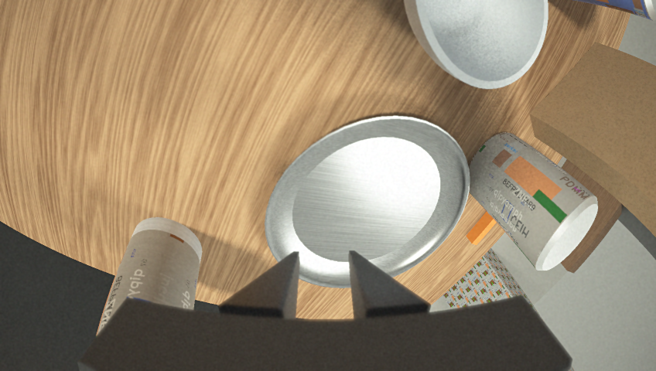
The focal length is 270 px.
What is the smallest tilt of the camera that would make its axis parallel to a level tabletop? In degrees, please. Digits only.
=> 54
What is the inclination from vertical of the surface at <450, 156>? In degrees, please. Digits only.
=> 58
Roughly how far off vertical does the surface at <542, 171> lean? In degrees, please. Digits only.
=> 0
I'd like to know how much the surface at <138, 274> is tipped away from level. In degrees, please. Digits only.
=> 90
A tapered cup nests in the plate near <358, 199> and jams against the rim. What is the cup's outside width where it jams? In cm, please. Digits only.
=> 17.4
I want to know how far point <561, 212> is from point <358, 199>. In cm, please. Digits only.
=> 15.5
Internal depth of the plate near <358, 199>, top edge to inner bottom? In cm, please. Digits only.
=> 1.6
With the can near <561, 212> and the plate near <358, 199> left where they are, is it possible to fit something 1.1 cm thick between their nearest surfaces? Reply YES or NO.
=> NO
